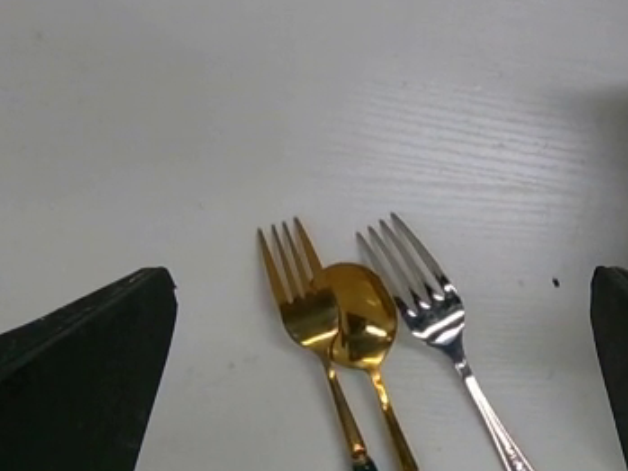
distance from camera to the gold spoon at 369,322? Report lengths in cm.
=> 30.6 centimeters
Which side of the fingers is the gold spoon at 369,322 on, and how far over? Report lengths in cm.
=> 0.9 centimeters to the left
